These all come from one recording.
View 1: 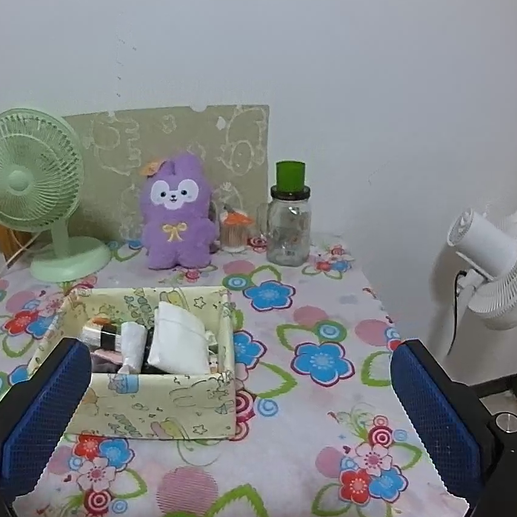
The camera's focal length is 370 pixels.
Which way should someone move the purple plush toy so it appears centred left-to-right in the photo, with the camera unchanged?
right
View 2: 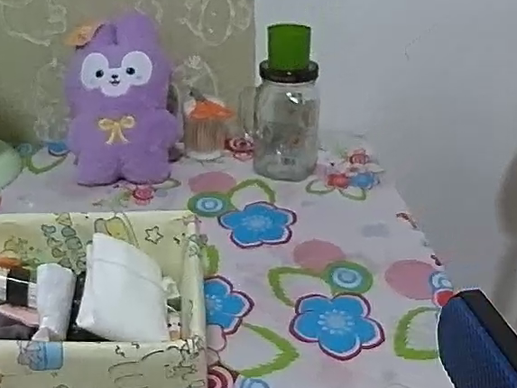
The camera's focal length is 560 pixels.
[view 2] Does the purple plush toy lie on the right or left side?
left
